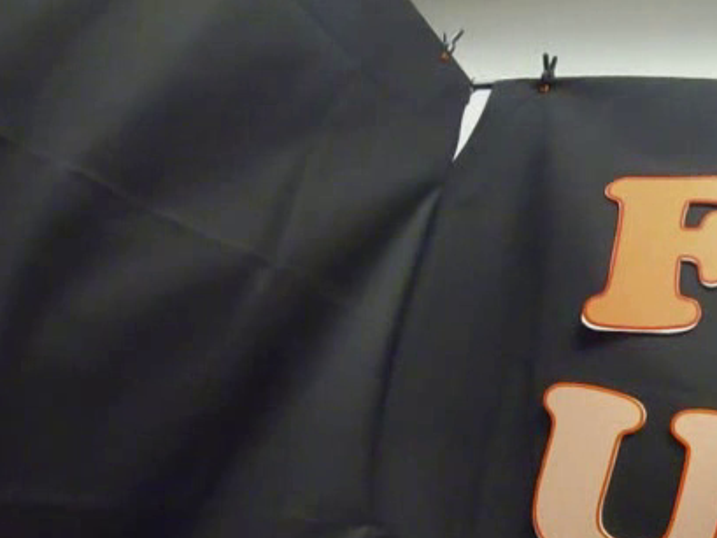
the spot at 686,423 depth	62.6 cm
the spot at 212,337 depth value	70.2 cm
depth of the spot at 574,323	81.2 cm
d(the spot at 212,337, the spot at 235,218)	17.2 cm
